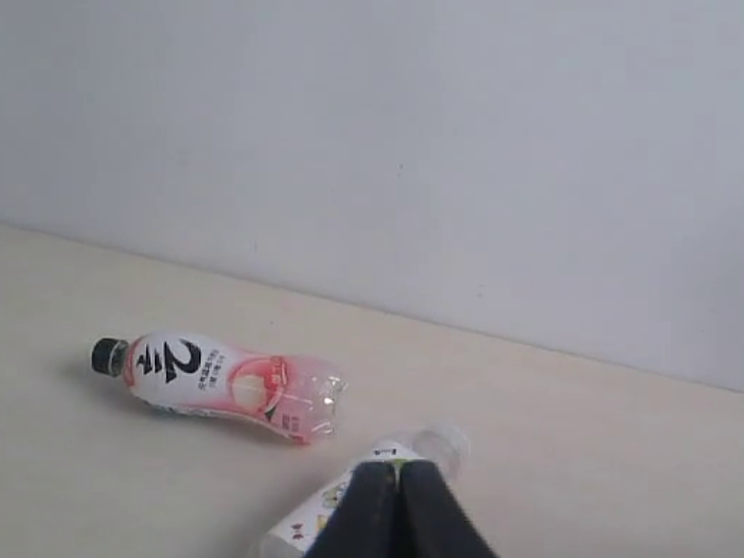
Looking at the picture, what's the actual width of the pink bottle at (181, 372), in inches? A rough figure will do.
~2 inches

